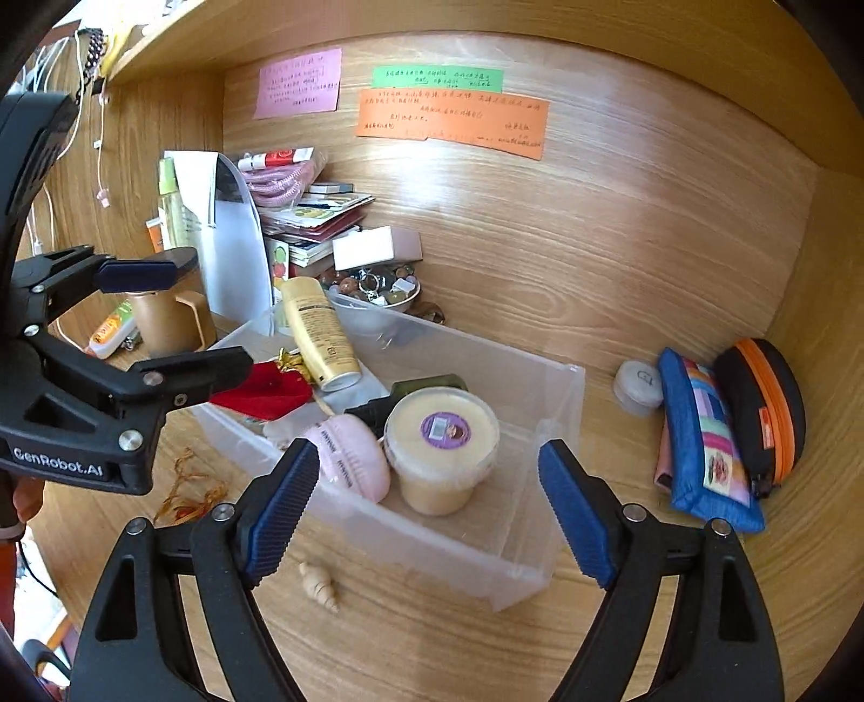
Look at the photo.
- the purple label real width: 2.9 cm.
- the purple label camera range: 19.1 cm.
